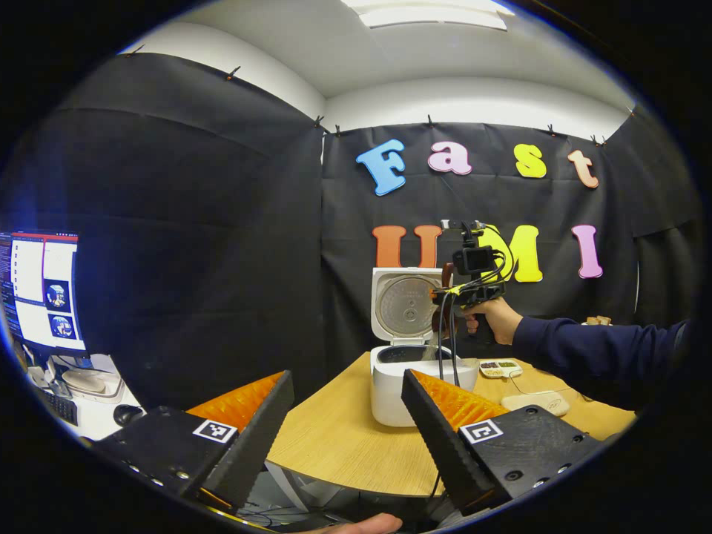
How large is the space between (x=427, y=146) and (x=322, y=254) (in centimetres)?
86.2

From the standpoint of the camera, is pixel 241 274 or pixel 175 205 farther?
pixel 241 274

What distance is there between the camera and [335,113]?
177.1cm

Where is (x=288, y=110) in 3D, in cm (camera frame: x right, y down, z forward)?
(-34.1, -88.7, 89.7)

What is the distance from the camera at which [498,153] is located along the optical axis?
946 mm

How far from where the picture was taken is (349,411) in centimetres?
47.7

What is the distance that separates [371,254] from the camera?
110.2 cm

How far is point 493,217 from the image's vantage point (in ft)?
3.17

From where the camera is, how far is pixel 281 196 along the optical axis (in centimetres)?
92.9

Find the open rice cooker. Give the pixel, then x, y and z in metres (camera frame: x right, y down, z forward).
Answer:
[391, 391], at (0.065, 0.262, 0.376)

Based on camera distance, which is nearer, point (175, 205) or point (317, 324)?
point (175, 205)

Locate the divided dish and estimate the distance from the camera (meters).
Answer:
(499, 366), 0.686 meters

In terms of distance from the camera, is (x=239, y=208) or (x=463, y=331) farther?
(x=239, y=208)

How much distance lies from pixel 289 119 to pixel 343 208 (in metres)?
0.60

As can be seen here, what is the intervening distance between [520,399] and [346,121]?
232.7 centimetres

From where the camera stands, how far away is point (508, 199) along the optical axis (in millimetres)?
938

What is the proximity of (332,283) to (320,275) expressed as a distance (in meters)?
0.08

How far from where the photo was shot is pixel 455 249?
1.01 m

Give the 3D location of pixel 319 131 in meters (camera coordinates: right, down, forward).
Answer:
(-0.209, -0.870, 1.119)
